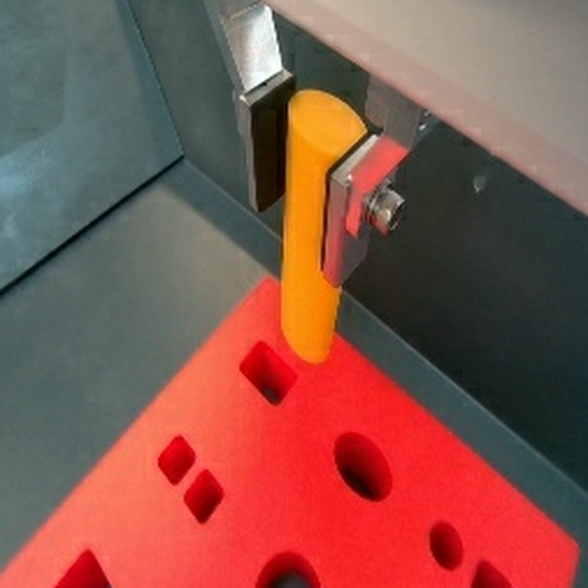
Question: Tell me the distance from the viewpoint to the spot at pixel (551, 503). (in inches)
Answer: about 10.0 in

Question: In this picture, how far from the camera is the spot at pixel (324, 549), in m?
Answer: about 0.194 m

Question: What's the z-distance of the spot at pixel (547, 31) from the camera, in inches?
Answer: about 2.2 in

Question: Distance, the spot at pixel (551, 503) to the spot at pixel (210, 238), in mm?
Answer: about 331 mm

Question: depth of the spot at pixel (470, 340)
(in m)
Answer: about 0.279 m

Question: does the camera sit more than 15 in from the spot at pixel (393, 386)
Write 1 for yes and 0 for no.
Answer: 0

